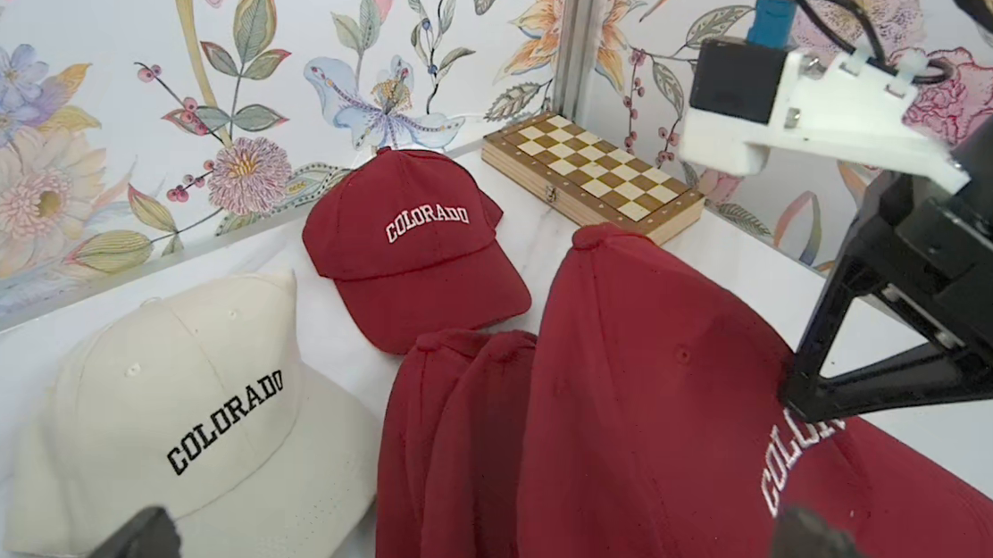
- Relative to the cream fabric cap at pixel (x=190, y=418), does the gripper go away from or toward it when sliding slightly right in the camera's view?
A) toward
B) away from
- B)
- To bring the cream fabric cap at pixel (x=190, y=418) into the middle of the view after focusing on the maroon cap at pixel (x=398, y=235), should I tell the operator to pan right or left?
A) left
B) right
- A)
